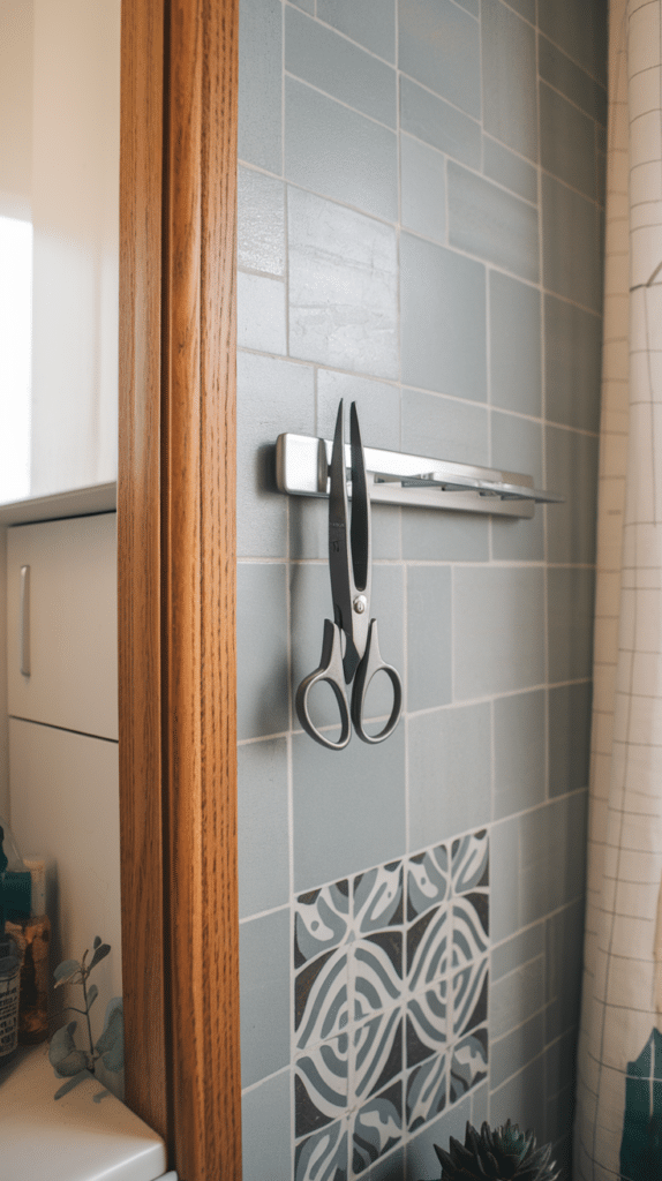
**Report the longest visible dimension of the scissors at <348, 602>.**
205 mm

**What depth does the camera see the scissors at <348, 602> at?**
530 mm

